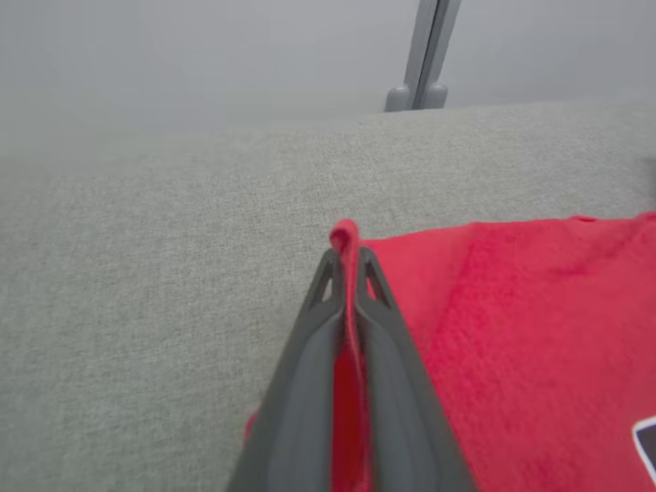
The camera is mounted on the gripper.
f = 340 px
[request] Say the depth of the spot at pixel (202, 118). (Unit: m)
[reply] Roughly 0.525 metres from the viewpoint.
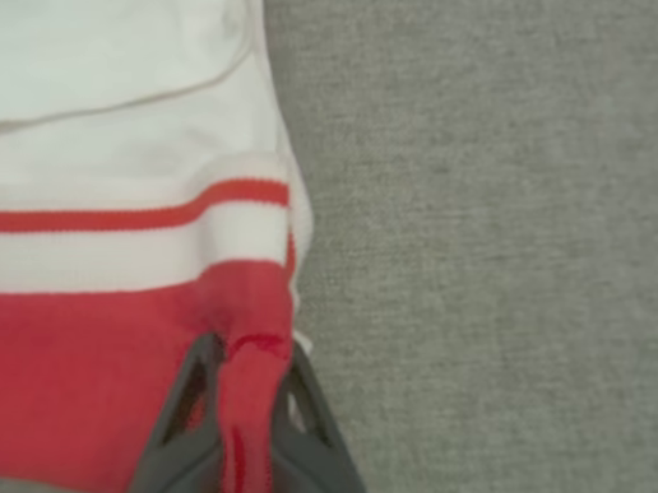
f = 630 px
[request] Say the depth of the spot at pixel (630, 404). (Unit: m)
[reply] Roughly 0.116 metres from the viewpoint.
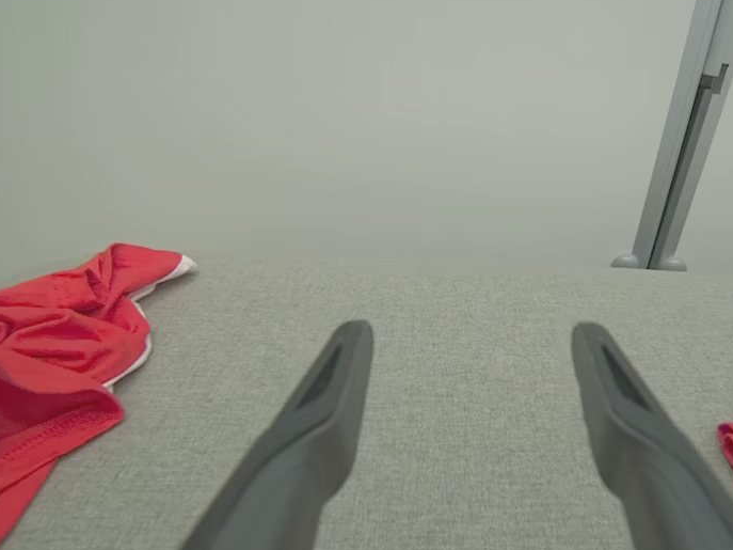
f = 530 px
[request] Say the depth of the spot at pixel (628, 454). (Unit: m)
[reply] Roughly 0.069 metres from the viewpoint.
